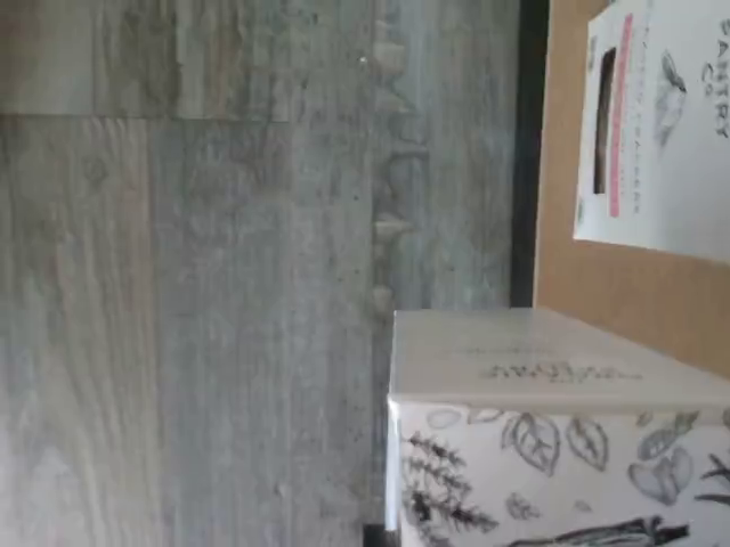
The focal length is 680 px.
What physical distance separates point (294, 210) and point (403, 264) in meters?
0.08

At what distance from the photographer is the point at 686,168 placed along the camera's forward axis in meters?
0.26

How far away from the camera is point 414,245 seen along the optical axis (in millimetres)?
462

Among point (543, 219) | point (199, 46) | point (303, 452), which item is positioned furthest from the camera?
point (303, 452)

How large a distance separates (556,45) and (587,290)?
139mm

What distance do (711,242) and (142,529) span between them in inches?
15.95

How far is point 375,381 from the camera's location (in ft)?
1.55

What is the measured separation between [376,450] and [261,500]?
0.285ft

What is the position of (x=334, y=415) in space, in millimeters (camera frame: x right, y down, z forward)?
(-28, 89, 473)

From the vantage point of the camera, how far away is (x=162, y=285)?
45.5cm

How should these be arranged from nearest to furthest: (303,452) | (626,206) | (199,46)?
(626,206) → (199,46) → (303,452)

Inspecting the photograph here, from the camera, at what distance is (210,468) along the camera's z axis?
0.47 m

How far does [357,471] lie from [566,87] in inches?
11.17

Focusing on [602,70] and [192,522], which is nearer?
[602,70]

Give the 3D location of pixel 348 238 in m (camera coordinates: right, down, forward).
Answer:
(-0.018, -0.032, 0.458)

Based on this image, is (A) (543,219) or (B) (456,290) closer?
(A) (543,219)

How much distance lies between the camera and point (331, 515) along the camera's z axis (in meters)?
0.48

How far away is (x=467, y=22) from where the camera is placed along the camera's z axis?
0.45 metres

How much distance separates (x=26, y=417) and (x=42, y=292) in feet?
0.28

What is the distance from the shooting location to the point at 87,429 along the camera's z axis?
18.27 inches

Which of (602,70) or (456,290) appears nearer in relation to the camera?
(602,70)

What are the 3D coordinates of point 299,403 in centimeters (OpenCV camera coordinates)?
(-5.2, 8.1, 47.0)

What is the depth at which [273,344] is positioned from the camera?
1.522 ft
